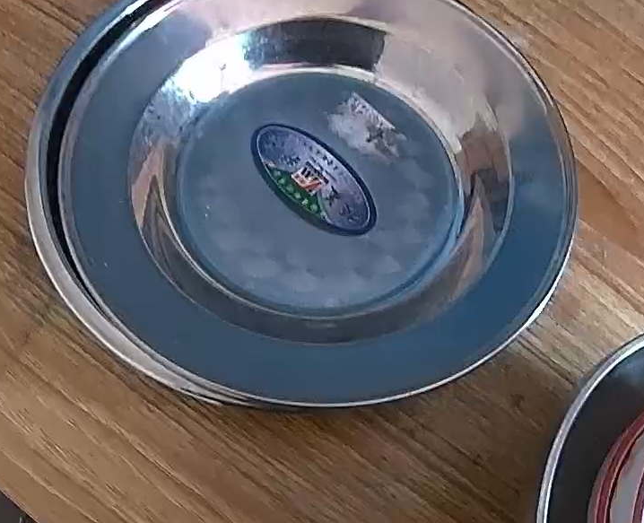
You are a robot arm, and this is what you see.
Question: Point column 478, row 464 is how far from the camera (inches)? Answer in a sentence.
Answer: The z-distance from the camera to point column 478, row 464 is 7.9 in.

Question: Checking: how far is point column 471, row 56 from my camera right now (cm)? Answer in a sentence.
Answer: The camera is separated from point column 471, row 56 by 22.4 cm.

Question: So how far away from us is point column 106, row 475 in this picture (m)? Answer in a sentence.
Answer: The z-distance from the camera to point column 106, row 475 is 0.186 m.

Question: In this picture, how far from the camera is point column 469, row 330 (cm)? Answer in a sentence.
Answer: Relative to the camera, point column 469, row 330 sits at a depth of 18.5 cm.

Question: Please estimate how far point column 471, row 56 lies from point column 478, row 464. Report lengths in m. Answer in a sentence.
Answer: The distance separating point column 471, row 56 and point column 478, row 464 is roughly 0.138 m.

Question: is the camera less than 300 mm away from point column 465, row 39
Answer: Yes.

